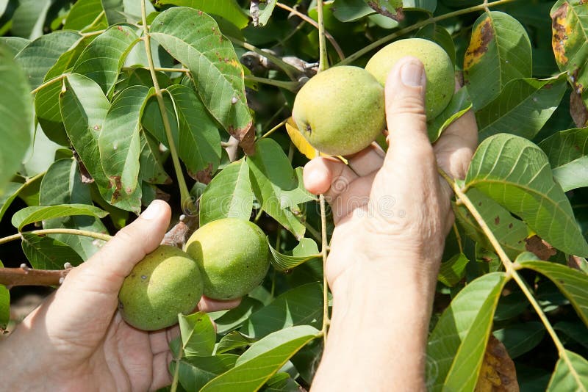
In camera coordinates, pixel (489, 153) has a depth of 45.5 centimetres.
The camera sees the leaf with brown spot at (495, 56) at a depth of 55.2 centimetres.
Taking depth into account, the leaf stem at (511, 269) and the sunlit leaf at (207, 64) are 21.4 centimetres apart.
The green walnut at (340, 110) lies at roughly 47.5 centimetres from the camera.
